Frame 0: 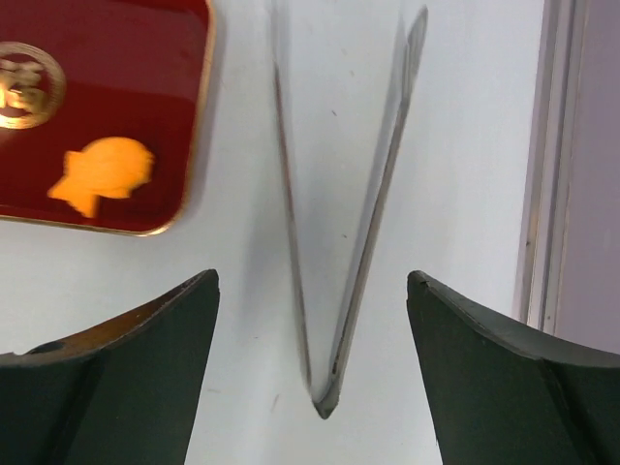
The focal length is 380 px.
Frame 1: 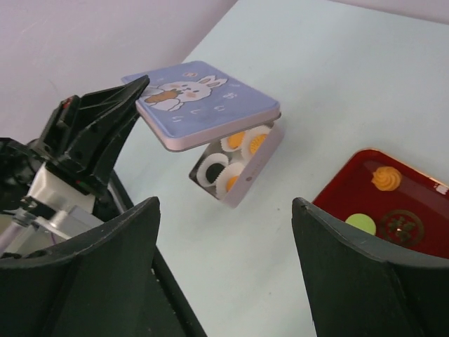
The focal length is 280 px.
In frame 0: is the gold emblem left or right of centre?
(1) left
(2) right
(1)

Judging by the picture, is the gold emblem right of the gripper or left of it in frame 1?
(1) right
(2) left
(1)

